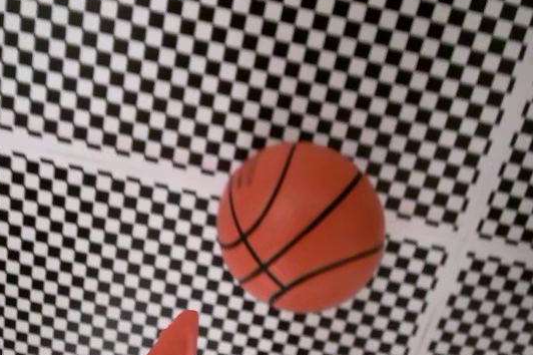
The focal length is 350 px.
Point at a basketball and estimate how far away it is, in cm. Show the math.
Pixel: (301, 223)
Edges: (301, 142), (301, 311)
Size in pixels = 311 - 142 = 169 px
Actual size: about 5.8 cm
Depth = focal length * actual size / size in pixels = 350 * 5.8 / 169 = 12.0 cm
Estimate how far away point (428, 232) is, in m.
0.18
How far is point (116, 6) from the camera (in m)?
0.15
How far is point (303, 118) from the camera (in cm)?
16.1
